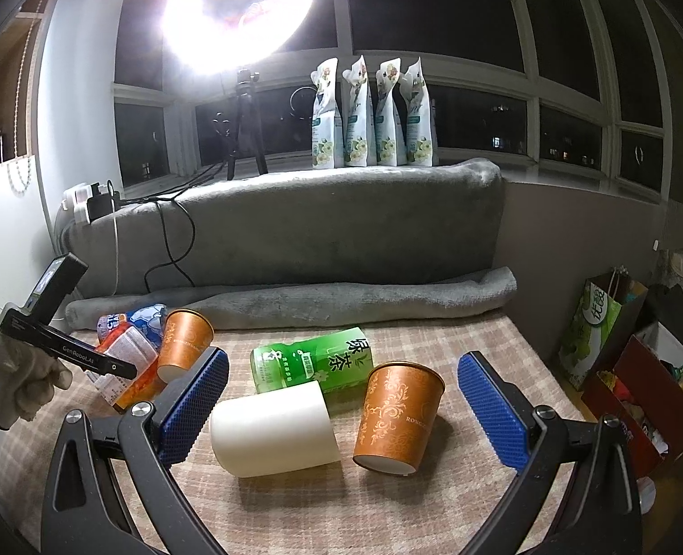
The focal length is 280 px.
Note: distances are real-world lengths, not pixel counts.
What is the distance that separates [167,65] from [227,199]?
1.022 meters

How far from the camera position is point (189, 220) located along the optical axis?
35.2cm

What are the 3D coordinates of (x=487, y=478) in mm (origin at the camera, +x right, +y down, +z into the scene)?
(122, 169, 163)

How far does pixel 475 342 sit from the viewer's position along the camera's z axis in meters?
0.319

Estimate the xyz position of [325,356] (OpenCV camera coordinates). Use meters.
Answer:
(-0.015, 0.074, 0.253)

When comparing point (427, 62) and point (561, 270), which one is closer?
point (561, 270)

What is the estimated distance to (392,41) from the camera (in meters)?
0.797

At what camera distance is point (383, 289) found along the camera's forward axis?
363mm

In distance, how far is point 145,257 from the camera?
0.374 metres

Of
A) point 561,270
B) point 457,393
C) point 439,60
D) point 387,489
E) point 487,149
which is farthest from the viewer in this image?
point 487,149

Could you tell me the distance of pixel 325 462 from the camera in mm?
181

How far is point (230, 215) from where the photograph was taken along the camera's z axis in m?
0.353

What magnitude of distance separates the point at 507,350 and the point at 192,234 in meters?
0.458

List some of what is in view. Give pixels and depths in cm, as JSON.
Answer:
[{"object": "white cup", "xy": [272, 429], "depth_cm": 17.2}, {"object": "green tea bottle", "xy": [312, 362], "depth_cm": 24.7}, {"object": "rolled grey blanket", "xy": [294, 299], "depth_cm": 37.0}]

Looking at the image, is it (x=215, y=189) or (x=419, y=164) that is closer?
(x=215, y=189)

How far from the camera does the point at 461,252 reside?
0.387m

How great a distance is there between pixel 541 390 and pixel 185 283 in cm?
51.3

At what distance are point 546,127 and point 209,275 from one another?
149.5 cm
